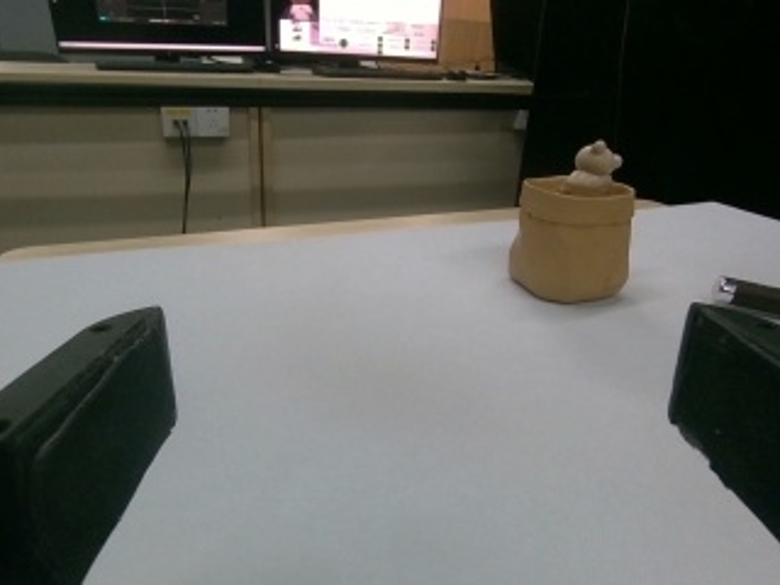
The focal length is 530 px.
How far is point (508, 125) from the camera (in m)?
1.73
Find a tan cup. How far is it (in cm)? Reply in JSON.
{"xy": [571, 247], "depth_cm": 35.6}
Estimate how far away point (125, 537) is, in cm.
18.7
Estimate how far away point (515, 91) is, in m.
1.58
